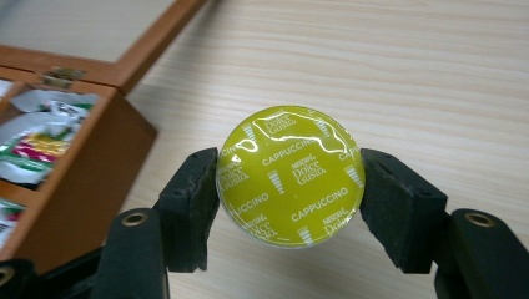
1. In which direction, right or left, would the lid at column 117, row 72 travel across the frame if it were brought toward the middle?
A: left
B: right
B
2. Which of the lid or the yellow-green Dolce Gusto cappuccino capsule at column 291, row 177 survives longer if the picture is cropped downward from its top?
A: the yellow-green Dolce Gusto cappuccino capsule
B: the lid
A
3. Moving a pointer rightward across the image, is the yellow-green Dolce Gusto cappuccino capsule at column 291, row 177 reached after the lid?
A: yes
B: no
A
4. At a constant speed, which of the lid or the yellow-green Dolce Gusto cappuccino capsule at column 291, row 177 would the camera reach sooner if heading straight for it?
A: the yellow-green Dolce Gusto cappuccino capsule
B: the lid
A
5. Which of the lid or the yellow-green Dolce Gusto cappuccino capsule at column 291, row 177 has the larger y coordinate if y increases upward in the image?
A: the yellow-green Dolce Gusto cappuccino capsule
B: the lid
B
